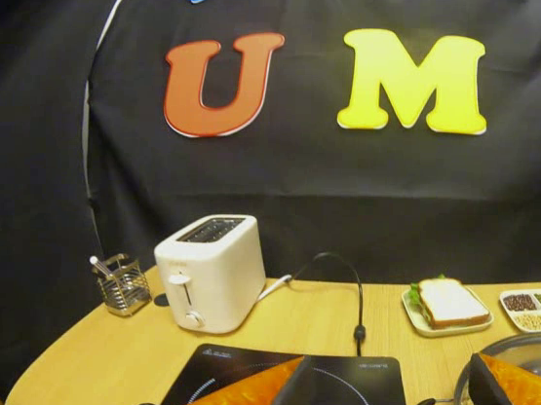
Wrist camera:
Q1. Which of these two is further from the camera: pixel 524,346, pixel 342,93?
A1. The farther one is pixel 342,93.

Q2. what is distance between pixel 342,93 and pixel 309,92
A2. I get 82 mm.

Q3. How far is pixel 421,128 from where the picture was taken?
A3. That's 656 mm.

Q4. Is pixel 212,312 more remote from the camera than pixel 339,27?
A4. No.

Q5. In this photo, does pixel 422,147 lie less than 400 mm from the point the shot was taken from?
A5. No.

